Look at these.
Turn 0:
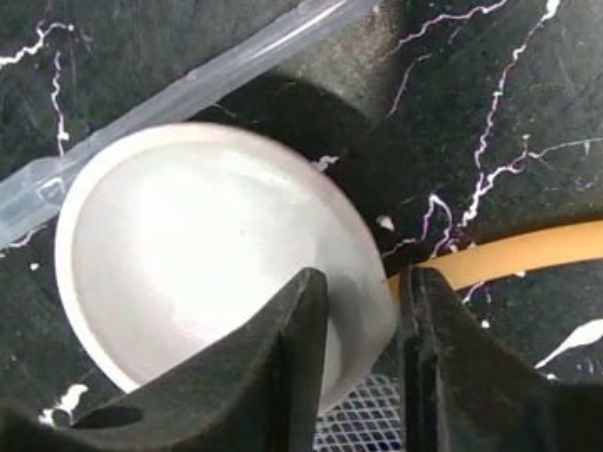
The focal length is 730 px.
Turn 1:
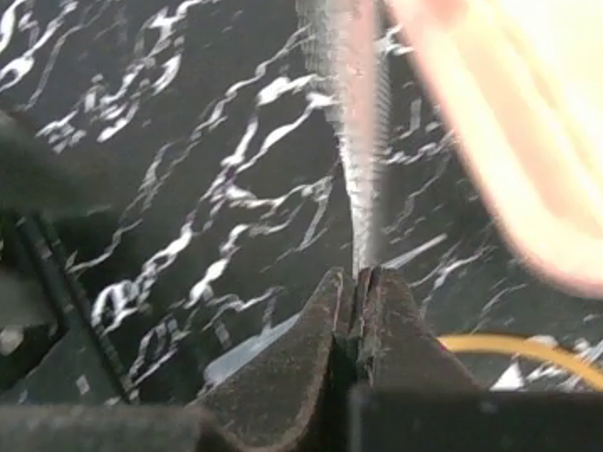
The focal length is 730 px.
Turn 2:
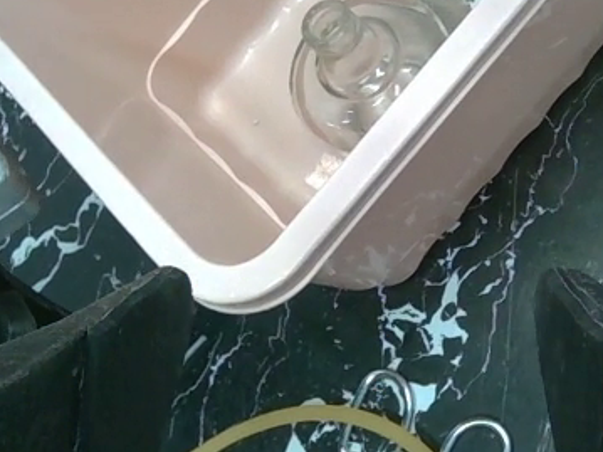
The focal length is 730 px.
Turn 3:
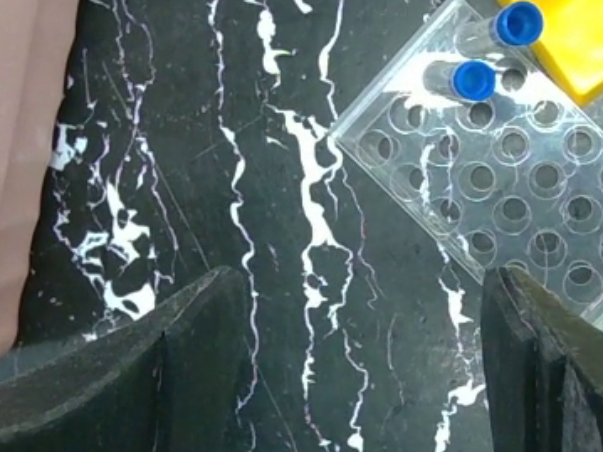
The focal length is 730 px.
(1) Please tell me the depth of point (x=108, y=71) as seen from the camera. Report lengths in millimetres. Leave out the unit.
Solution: 360
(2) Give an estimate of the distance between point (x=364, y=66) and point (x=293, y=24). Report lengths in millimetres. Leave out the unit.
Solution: 38
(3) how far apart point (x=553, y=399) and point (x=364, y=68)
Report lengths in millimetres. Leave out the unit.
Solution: 250
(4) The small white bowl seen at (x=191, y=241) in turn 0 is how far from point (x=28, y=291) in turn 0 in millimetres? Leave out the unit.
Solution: 51
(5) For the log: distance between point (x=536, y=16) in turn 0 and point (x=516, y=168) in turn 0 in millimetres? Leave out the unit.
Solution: 30
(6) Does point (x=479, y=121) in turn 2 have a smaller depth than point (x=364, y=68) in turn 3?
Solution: yes
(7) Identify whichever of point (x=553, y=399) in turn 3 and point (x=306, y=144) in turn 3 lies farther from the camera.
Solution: point (x=306, y=144) in turn 3
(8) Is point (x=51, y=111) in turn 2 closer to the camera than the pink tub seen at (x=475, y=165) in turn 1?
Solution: no
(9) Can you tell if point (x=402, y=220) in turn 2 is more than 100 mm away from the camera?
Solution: yes
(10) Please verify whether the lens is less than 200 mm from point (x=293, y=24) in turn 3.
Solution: no
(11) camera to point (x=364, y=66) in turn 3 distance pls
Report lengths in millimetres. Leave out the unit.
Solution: 318
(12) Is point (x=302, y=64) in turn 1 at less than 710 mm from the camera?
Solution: yes
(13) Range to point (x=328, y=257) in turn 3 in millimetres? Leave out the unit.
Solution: 333
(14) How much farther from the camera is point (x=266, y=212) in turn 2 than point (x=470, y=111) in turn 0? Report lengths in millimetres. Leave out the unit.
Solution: 219
